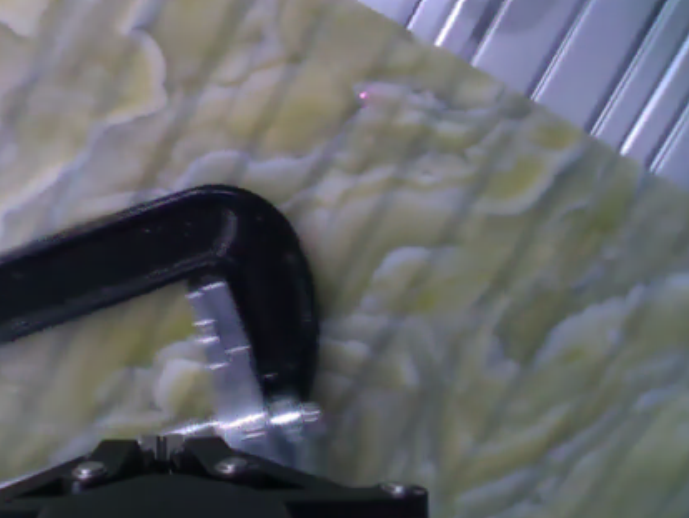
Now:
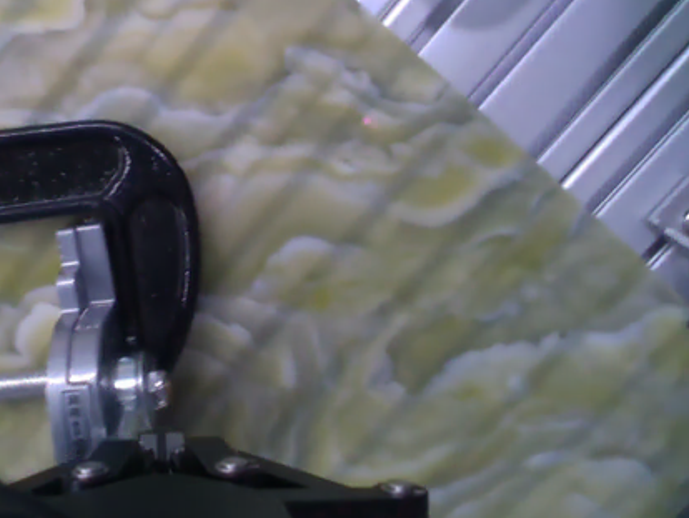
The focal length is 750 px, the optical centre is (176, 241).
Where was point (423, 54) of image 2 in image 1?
[476, 62]
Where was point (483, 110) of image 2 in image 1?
[539, 101]
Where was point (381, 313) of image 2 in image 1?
[483, 301]
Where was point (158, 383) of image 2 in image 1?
[315, 413]
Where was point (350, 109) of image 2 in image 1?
[421, 125]
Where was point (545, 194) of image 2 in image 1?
[607, 163]
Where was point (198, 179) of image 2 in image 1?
[296, 217]
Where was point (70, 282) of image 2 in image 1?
[213, 339]
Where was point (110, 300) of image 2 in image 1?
[245, 347]
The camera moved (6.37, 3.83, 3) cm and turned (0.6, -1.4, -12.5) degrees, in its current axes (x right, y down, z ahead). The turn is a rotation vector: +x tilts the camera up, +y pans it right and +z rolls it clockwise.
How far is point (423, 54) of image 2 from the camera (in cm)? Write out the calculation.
Match in image 1: (476, 62)
Lens distortion: small
Without the rotation = (476, 62) rotated by (-0.6, 1.4, 12.5) degrees = (528, 140)
Parallax in x = 528 - 423 = 105 px
Pixels from centre = 528 - 176 = 352 px
Depth = (focal length * move right - pixels from centre * move ahead) / parallax = (750 * 6.37 - 352 * 3) / 105 = (4777.5 - 1056) / 105 = 3721.5 / 105 = 35.4 cm
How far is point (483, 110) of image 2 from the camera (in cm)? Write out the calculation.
Match in image 1: (539, 101)
Lens distortion: small
Without the rotation = (539, 101) rotated by (-0.6, 1.4, 12.5) degrees = (582, 192)
Parallax in x = 582 - 483 = 99 px
Pixels from centre = 582 - 176 = 406 px
Depth = (focal length * move right - pixels from centre * move ahead) / parallax = (750 * 6.37 - 406 * 3) / 99 = (4777.5 - 1218) / 99 = 3559.5 / 99 = 36.0 cm
